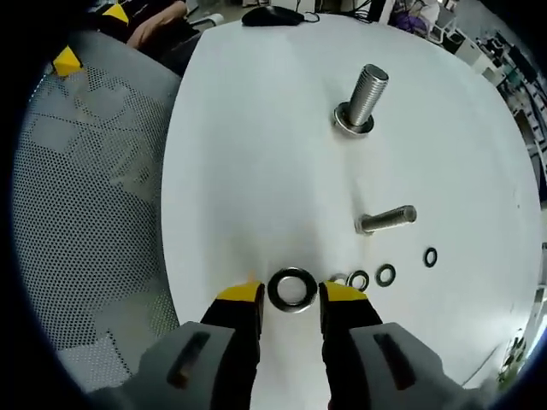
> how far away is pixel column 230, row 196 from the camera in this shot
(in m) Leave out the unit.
0.145
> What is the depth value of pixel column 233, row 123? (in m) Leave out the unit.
0.158
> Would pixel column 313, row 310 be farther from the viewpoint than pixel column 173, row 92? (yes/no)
no
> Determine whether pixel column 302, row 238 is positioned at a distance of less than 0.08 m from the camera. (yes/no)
no
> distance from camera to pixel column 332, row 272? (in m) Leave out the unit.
0.132
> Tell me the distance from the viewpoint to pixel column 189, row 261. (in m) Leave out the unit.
0.135
